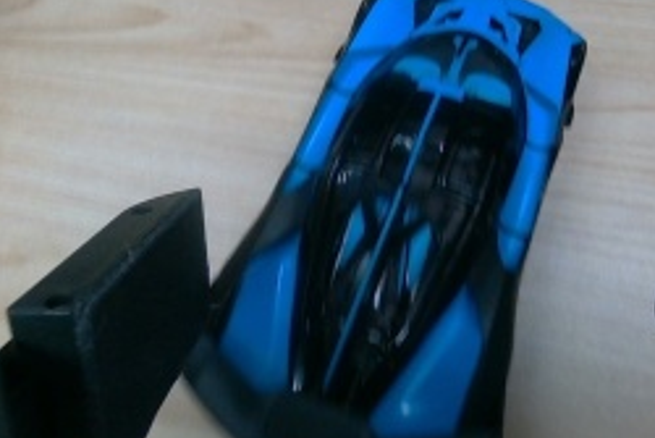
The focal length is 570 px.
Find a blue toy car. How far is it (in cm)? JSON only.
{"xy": [347, 371], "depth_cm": 11.8}
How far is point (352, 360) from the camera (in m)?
0.118
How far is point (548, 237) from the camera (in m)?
0.158
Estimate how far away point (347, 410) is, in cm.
11.6
